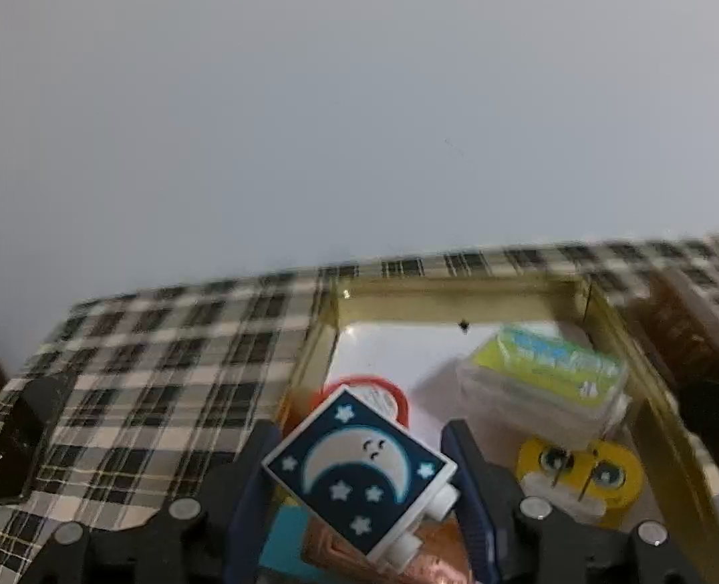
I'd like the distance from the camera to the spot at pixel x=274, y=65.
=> 0.369 meters from the camera.
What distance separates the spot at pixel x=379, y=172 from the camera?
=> 0.428 meters, roughly.
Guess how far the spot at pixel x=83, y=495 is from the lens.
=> The camera is 0.203 meters from the spot at pixel x=83, y=495.
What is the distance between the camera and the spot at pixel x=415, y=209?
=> It's about 0.447 meters away.
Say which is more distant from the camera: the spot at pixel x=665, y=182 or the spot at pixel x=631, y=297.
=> The spot at pixel x=665, y=182 is further away.
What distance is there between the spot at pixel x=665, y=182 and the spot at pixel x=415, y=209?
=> Roughly 0.344 meters in a straight line.
